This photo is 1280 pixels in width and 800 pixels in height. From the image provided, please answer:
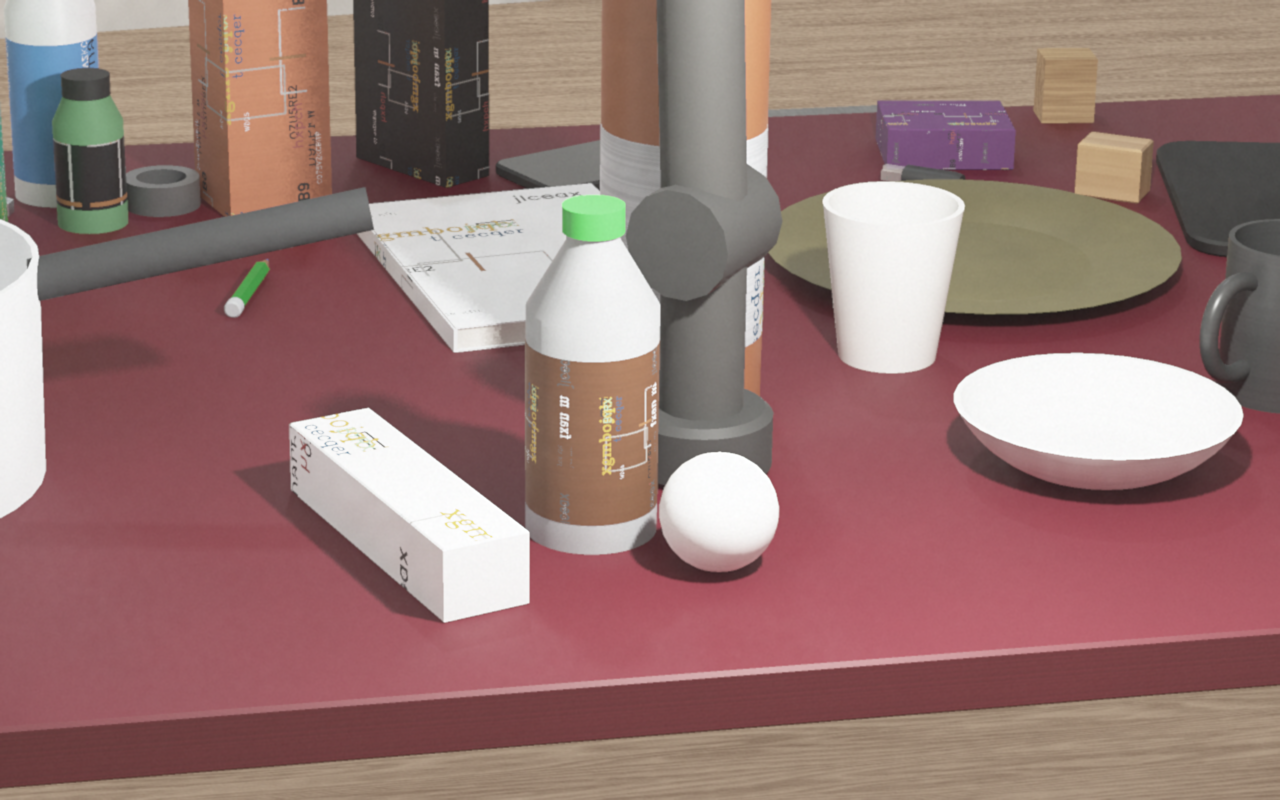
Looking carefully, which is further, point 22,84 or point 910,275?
point 22,84

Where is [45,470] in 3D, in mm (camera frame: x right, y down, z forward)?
(-304, 36, 1609)

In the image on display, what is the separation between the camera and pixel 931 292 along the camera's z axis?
1.738 metres

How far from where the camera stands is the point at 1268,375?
1699mm

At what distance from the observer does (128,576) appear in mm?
1492

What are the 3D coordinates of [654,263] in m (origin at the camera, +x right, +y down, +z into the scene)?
(0.007, -0.068, 1.560)

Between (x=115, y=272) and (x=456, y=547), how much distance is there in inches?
10.01

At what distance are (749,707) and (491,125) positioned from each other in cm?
341.5

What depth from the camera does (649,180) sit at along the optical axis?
162.9cm

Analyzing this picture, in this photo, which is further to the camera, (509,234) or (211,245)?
(509,234)

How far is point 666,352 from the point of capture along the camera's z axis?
1588 millimetres

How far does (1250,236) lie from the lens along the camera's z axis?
1.729 m

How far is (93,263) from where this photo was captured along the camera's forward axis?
1.563 metres

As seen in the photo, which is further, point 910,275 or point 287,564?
point 910,275

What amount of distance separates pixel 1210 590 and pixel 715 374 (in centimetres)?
27.0

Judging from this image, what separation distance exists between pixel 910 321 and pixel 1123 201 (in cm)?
35.9

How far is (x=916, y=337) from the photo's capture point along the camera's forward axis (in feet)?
5.731

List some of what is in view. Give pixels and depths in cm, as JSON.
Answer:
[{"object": "pencil", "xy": [246, 289], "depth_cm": 184.2}, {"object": "mug", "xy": [1247, 318], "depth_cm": 169.6}]
